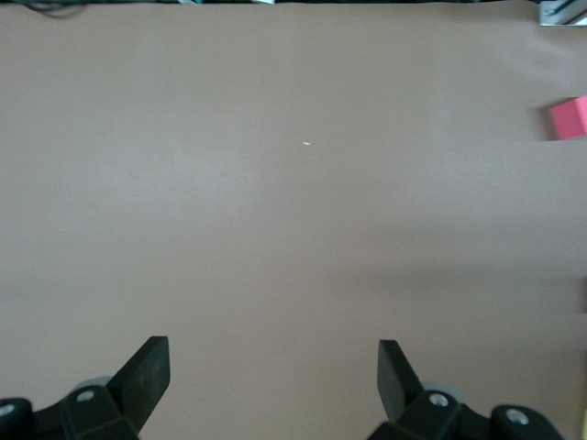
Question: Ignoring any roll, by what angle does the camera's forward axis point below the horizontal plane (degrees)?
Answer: 87°

